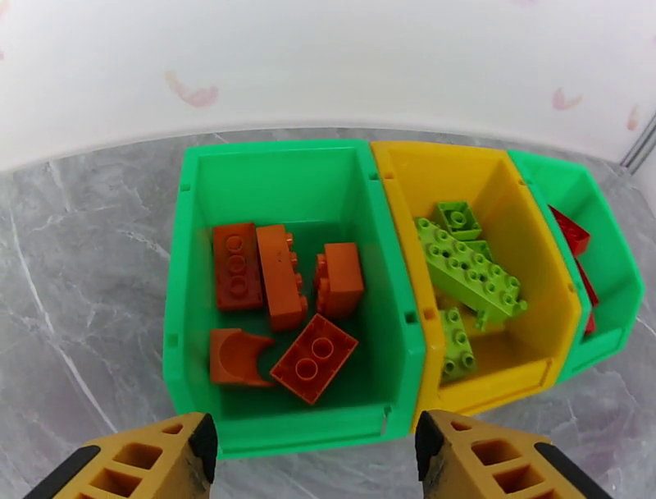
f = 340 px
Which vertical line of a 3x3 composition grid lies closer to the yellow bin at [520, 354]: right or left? right
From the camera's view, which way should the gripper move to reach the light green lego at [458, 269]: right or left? right
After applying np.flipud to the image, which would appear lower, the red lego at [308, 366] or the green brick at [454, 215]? the green brick
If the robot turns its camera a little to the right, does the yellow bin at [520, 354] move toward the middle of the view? yes
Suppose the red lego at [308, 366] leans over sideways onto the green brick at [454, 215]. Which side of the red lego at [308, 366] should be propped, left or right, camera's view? right
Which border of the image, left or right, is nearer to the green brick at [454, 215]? right
